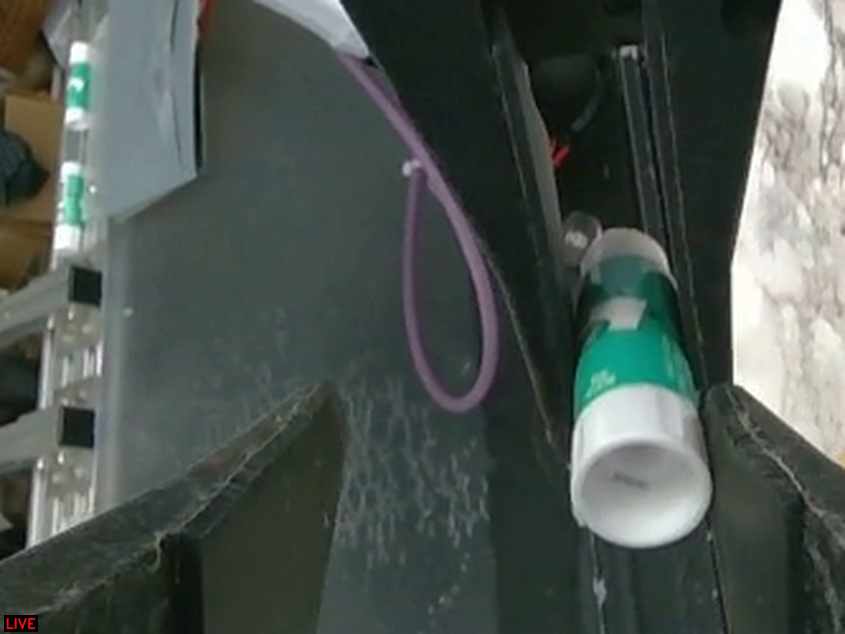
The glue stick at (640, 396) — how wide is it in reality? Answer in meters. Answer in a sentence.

The real width of the glue stick at (640, 396) is roughly 0.018 meters.

